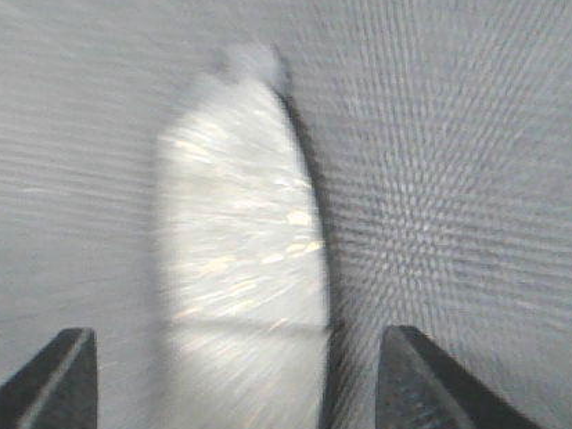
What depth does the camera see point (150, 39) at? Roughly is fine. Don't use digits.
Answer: Sixteen centimetres
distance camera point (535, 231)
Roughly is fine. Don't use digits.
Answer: Fifteen centimetres
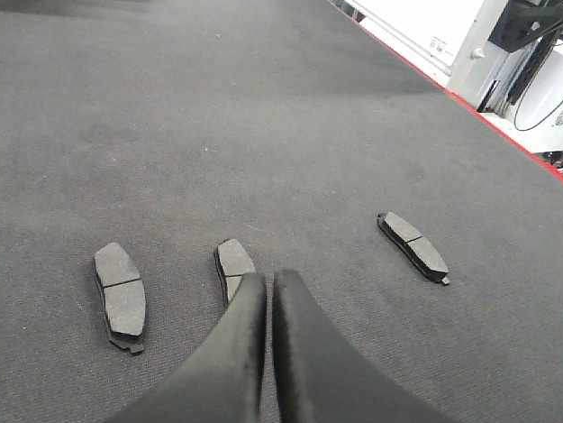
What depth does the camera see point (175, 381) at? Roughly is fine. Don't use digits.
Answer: Eight centimetres
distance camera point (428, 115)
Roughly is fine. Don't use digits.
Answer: Eighty-six centimetres
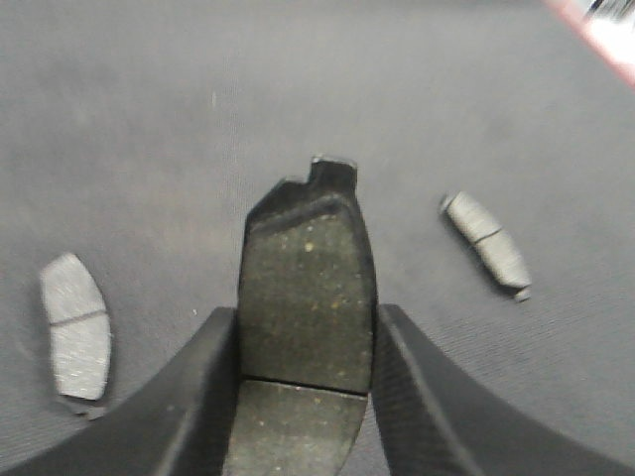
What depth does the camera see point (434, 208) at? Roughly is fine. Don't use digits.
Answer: Forty-six centimetres
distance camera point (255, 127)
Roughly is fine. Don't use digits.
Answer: Forty-seven centimetres
